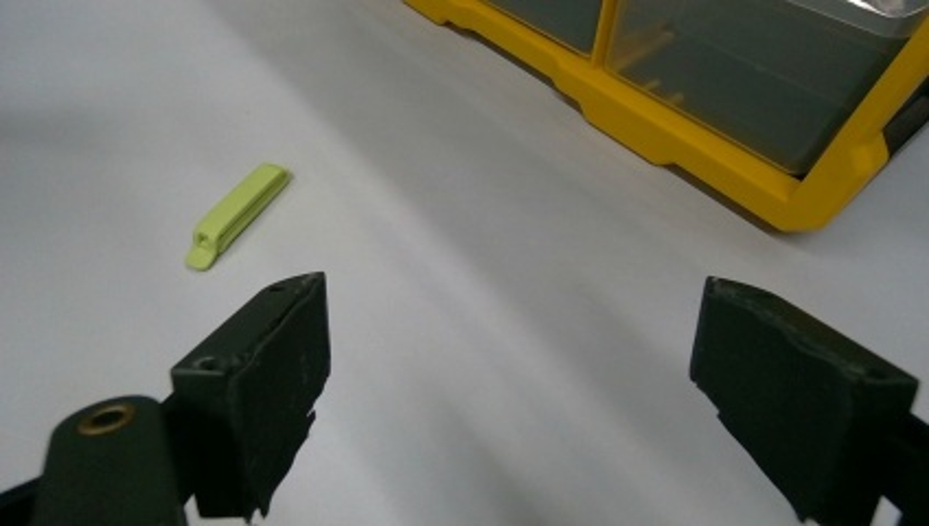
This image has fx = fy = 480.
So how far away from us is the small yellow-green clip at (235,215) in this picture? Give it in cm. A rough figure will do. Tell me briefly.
Somewhere near 22 cm.
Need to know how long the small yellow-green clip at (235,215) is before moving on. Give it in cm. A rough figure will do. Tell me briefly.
About 6 cm.
